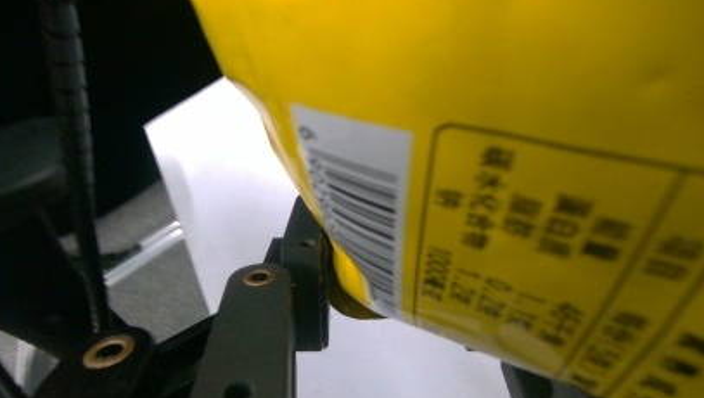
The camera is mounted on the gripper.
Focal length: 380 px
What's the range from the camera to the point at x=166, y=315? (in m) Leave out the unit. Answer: 1.063
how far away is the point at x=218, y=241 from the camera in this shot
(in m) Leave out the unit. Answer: 0.260
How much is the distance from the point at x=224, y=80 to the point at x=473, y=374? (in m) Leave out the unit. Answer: 0.346
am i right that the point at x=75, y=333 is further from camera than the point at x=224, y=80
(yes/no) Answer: no
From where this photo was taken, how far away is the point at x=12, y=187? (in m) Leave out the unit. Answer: 0.214
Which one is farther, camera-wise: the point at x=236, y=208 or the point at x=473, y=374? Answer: point at x=236, y=208
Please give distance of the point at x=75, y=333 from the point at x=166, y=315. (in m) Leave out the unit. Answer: 0.820
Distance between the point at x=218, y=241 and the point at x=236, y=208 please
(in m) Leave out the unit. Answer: 0.027
